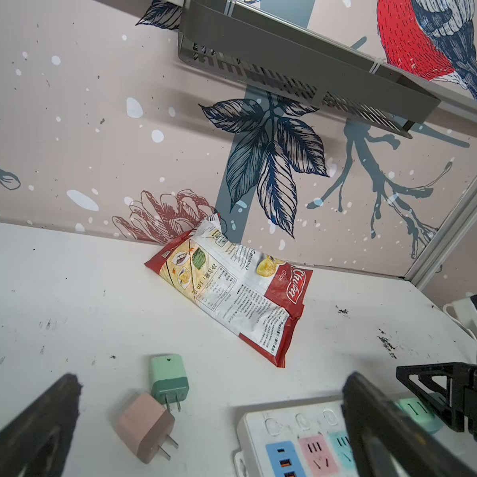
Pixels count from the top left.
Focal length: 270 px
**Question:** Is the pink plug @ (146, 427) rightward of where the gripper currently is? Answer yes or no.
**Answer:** No

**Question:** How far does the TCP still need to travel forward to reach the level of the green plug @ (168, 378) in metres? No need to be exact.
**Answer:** 0.15

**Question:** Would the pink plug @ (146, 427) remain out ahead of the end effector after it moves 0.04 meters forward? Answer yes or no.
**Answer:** Yes

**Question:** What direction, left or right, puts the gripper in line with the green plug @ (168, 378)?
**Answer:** left

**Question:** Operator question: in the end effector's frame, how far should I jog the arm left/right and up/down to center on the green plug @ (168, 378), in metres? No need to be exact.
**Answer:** left 0.05 and down 0.20

